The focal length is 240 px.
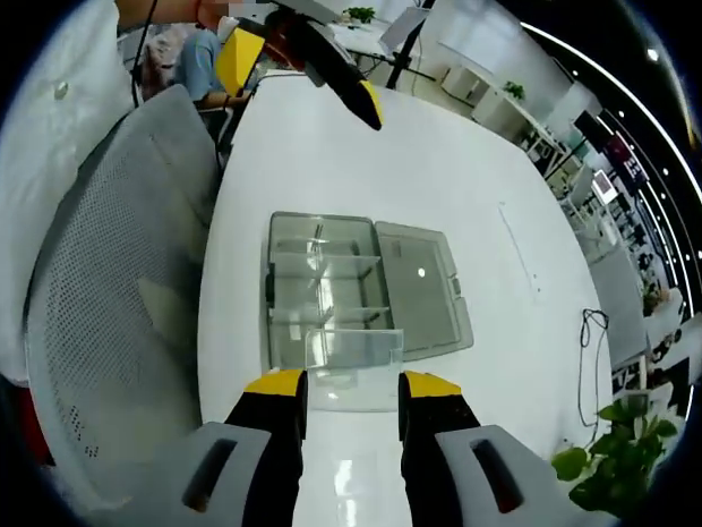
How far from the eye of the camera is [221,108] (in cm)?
64.3

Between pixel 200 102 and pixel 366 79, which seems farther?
pixel 200 102

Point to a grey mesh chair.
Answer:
[103,272]

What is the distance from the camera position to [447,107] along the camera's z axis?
2.916 meters

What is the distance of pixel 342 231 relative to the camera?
0.931 ft

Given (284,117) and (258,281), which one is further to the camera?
(284,117)

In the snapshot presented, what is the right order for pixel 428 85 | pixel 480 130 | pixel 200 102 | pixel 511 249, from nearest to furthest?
pixel 511 249 < pixel 200 102 < pixel 480 130 < pixel 428 85

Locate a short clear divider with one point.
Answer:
(354, 351)

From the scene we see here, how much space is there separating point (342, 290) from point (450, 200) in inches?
11.52

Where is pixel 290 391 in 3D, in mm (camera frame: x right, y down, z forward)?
(-23, 49, 81)

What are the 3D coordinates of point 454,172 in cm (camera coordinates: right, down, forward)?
(23.5, -20.7, 48.1)

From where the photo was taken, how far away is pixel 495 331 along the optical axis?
0.313 metres

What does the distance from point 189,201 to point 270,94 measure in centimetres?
37.3

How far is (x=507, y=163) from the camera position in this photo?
669mm

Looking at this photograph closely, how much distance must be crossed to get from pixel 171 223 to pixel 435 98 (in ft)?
13.386

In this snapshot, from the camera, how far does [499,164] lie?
62.5 cm

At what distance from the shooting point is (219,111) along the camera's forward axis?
666 millimetres

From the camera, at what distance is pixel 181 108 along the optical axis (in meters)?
0.196

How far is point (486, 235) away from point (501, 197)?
0.192 m
